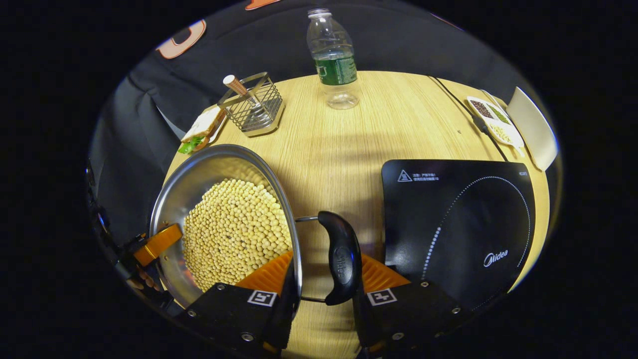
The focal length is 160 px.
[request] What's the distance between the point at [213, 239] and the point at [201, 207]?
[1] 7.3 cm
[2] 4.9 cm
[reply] [1] 7.3 cm
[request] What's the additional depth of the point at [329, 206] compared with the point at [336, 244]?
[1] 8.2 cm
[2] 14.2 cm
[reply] [1] 8.2 cm
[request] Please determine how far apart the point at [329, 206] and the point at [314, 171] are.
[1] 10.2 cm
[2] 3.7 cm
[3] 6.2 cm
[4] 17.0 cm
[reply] [3] 6.2 cm
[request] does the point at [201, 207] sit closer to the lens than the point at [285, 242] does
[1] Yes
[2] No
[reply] [2] No
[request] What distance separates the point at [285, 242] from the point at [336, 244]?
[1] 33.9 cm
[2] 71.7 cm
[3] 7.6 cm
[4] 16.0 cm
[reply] [3] 7.6 cm
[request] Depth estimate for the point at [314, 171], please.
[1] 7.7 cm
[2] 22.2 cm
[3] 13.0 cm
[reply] [2] 22.2 cm
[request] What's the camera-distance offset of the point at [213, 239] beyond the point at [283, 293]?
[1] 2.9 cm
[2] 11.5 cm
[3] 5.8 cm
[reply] [2] 11.5 cm
